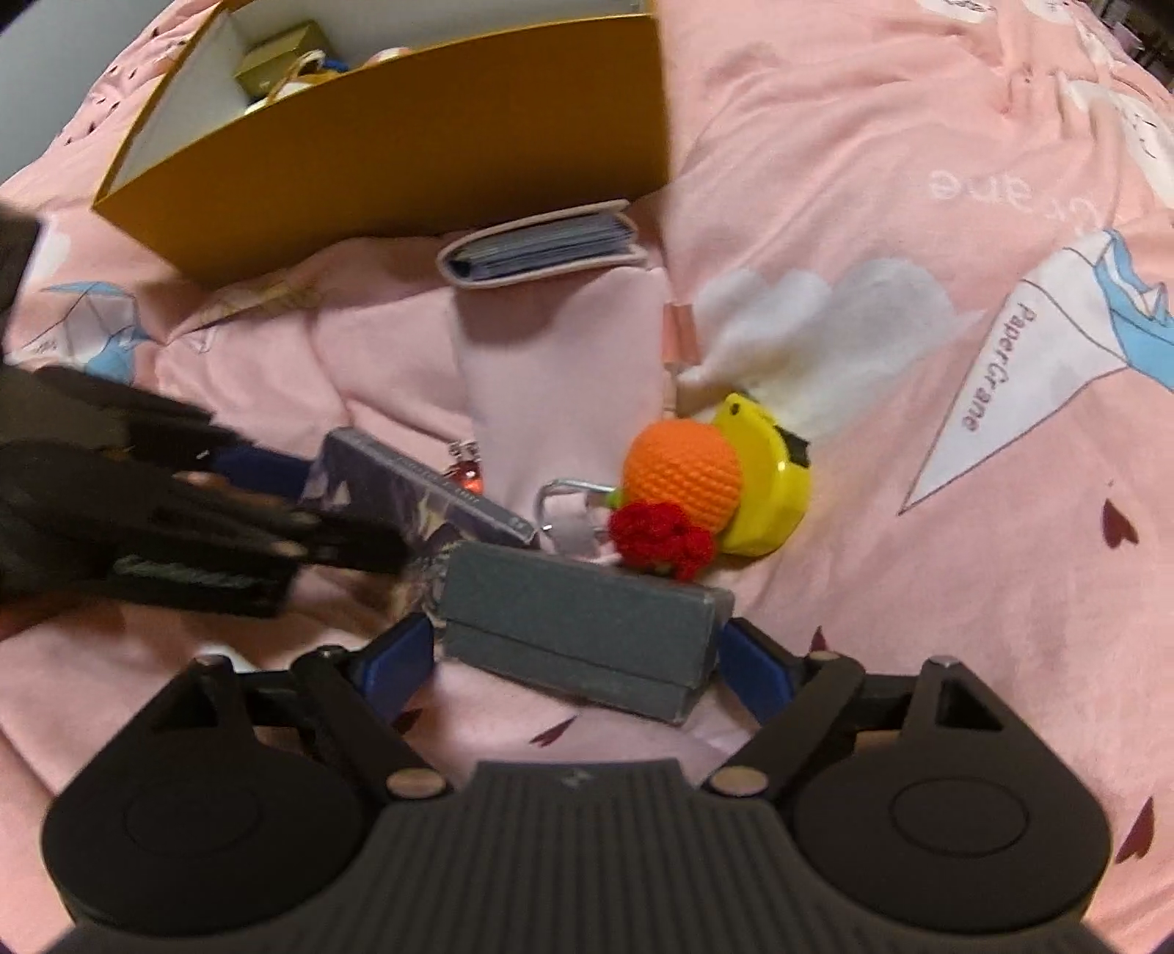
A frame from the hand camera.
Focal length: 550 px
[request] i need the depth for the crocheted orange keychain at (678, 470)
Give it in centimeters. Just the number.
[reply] 17.0
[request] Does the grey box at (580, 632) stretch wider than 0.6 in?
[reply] yes
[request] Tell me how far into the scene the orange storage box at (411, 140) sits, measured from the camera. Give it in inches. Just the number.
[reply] 7.4
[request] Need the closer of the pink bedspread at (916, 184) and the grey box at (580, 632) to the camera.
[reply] grey box
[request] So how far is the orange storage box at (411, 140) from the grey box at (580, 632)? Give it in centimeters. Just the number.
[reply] 20.3
